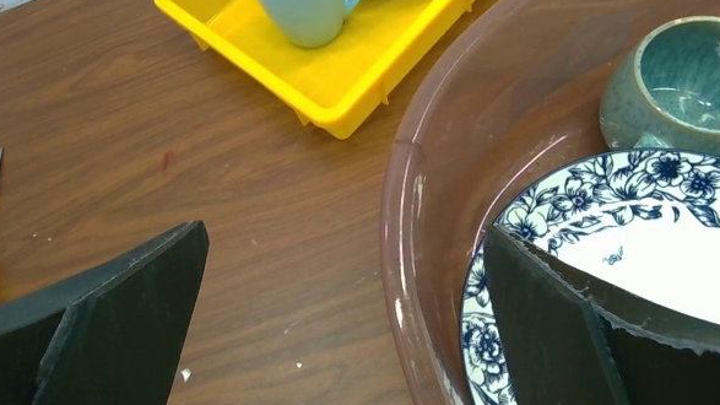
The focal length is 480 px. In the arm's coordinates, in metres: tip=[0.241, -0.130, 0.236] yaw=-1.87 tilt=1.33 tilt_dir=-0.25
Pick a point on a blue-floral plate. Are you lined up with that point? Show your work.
Blue-floral plate: pixel (658, 222)
Spot straight below the gripper: (378, 285)
Error right in the image ≈ 0.155 m
Error up in the image ≈ 0.048 m
Image right, in the arm's axes = (cos(yaw), sin(yaw)) = (cos(-1.87), sin(-1.87)) = (-0.295, -0.956)
Image up, in the arm's axes = (-sin(yaw), cos(yaw)) = (0.956, -0.295)
Move = error right * image right + error up * image up = 0.155 * (-0.295, -0.956) + 0.048 * (0.956, -0.295) = (0.000, -0.162) m
Goal = tip + move = (0.241, -0.130) + (0.000, -0.162) = (0.241, -0.292) m
Length of the move = sqrt(0.000^2 + (-0.162)^2) = 0.162 m
Lined up (within 0.02 m)? 0.162 >= 0.02, so no
